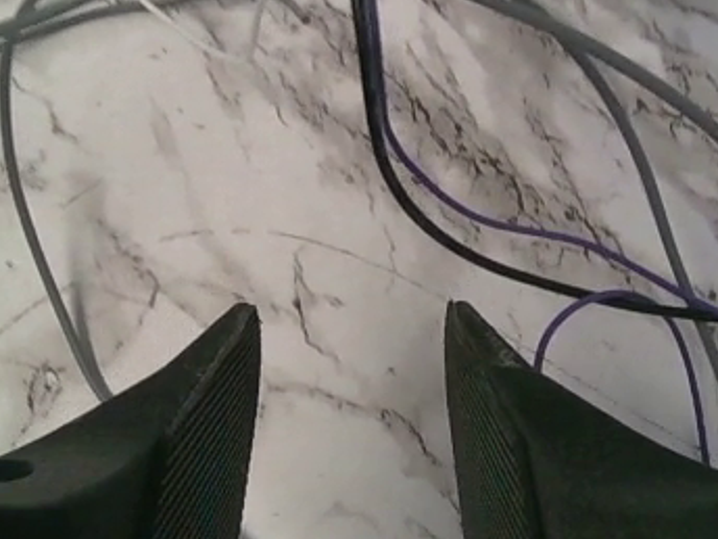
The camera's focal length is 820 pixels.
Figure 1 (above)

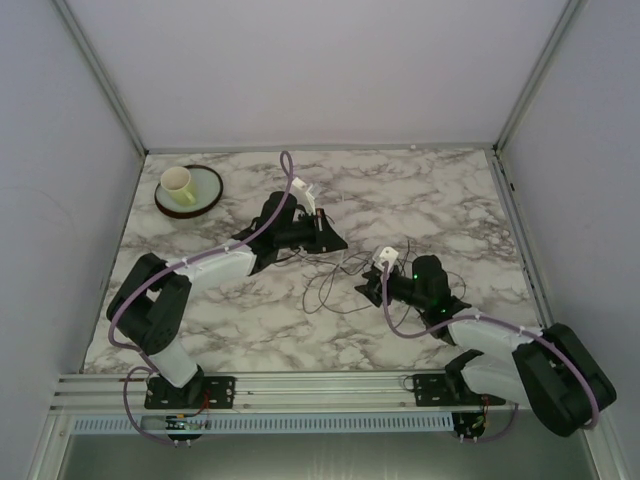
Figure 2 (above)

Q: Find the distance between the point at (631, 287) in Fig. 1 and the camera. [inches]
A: The camera sees the point at (631, 287) in Fig. 1 at a depth of 9.0 inches.
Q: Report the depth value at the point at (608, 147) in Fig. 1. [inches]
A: Relative to the camera, the point at (608, 147) in Fig. 1 sits at a depth of 9.5 inches.
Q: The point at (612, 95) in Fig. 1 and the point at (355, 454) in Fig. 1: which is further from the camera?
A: Between the point at (612, 95) in Fig. 1 and the point at (355, 454) in Fig. 1, the more distant from the lens is the point at (612, 95) in Fig. 1.
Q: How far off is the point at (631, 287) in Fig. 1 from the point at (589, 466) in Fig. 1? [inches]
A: The distance from the point at (589, 466) in Fig. 1 to the point at (631, 287) in Fig. 1 is 6.2 inches.
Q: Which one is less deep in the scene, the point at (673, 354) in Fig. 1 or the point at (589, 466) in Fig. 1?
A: For the point at (673, 354) in Fig. 1 versus the point at (589, 466) in Fig. 1, closer to the camera is the point at (589, 466) in Fig. 1.
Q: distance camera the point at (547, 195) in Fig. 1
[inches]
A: The depth of the point at (547, 195) in Fig. 1 is 9.3 inches.
